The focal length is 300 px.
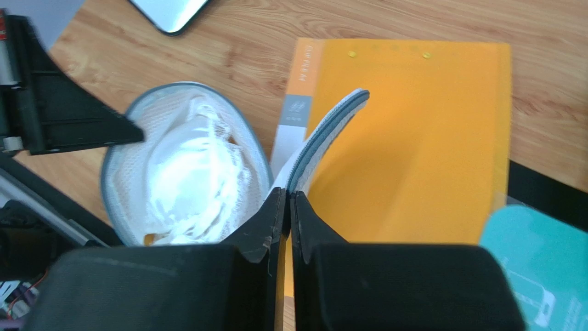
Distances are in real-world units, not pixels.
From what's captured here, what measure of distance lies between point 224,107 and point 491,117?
0.279m

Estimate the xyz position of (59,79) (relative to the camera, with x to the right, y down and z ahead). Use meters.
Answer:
(-0.182, -0.067, 0.231)

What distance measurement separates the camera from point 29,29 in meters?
0.214

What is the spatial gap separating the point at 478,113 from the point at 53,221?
556mm

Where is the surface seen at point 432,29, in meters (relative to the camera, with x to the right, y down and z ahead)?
(0.183, -0.174, 0.377)

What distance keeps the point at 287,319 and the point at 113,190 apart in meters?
0.218

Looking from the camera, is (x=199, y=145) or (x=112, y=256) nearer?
(x=112, y=256)

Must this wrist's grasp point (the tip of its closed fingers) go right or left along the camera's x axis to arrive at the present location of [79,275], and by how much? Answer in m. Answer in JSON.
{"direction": "left", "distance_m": 0.023}

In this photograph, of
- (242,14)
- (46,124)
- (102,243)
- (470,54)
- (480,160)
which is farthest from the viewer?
(242,14)

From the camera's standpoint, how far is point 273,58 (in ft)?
1.348

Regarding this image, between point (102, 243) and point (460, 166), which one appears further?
point (102, 243)

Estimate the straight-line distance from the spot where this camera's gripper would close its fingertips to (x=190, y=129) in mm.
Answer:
172

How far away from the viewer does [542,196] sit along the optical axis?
0.987ft

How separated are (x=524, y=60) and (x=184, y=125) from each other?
0.391 meters

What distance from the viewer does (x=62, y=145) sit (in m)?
0.237

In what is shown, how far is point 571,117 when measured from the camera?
1.045 ft

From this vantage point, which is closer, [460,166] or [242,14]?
[460,166]

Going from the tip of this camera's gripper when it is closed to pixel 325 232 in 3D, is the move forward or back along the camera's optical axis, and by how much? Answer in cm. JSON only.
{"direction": "back", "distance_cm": 5.8}

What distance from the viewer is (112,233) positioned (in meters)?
0.390

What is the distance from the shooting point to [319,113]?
0.357 meters

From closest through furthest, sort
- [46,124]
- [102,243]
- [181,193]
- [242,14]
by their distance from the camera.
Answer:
[46,124] → [181,193] → [102,243] → [242,14]

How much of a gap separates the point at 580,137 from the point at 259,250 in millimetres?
398

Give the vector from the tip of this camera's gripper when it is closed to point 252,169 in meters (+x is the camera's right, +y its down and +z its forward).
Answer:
(-0.034, -0.013, 0.127)

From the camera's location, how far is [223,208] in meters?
0.272

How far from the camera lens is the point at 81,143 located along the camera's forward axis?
246 millimetres

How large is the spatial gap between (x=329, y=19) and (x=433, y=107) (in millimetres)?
191

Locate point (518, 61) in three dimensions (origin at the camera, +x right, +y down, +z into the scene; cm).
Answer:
(27.0, -12.1, 34.5)
